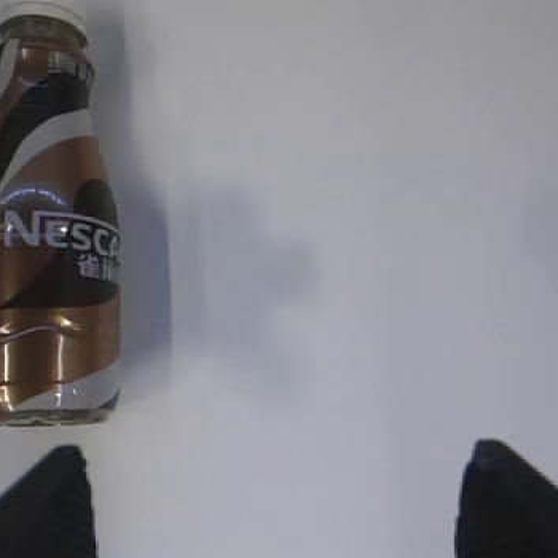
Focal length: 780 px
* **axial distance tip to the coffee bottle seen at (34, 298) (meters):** 0.134
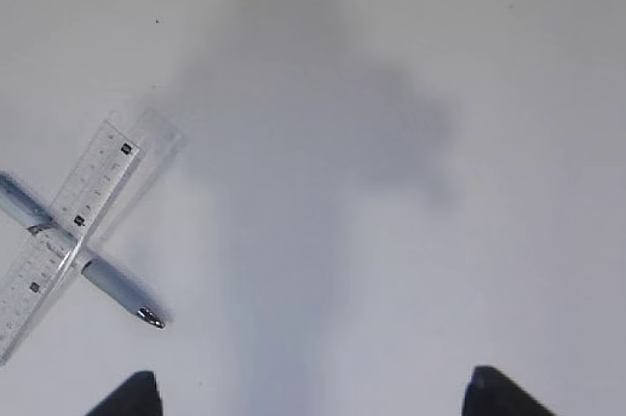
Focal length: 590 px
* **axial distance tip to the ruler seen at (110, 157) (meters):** 0.220
